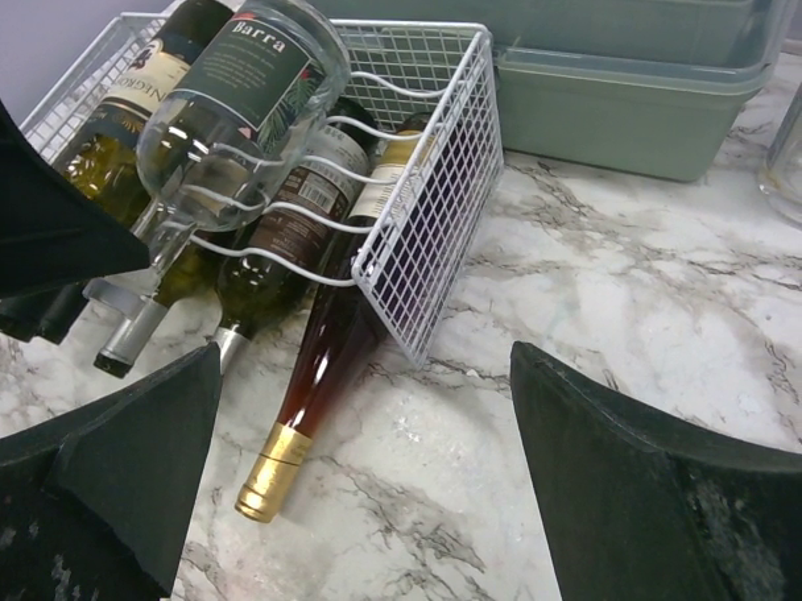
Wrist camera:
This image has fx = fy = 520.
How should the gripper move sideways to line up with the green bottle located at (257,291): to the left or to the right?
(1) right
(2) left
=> 2
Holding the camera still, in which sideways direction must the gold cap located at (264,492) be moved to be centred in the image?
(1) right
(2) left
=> 1
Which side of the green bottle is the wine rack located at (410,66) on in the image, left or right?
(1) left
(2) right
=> 2
